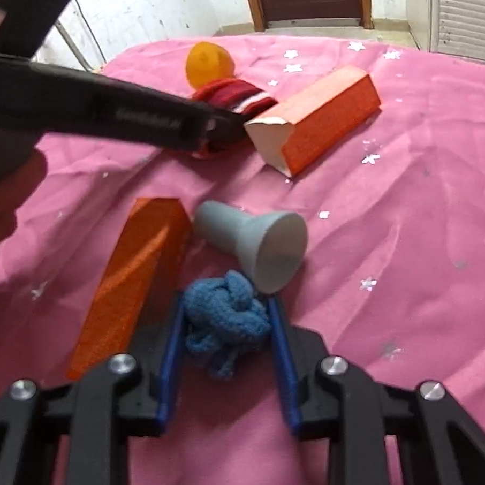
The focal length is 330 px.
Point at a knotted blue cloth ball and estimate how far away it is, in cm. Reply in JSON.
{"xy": [227, 319], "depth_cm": 10.4}
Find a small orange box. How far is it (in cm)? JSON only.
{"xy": [293, 133], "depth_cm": 16.6}
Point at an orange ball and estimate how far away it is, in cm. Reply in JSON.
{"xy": [210, 63], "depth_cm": 23.4}
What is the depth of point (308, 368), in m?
0.082
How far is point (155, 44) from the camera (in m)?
0.367
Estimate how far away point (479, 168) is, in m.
0.144
